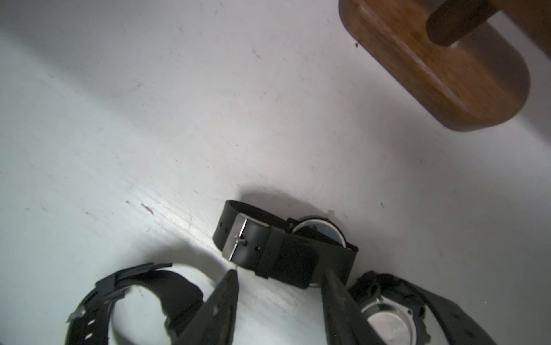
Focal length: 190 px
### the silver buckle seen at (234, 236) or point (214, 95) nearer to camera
The silver buckle seen at (234, 236), it seems.

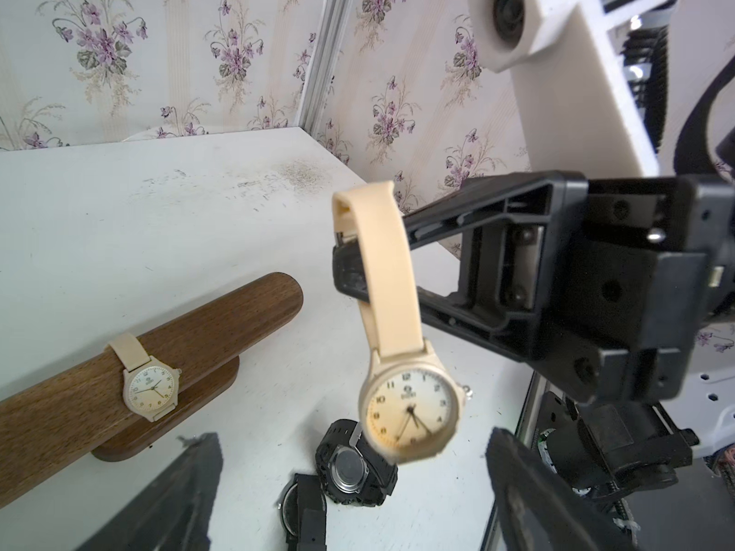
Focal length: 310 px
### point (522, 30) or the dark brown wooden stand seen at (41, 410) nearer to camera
Point (522, 30), it seems.

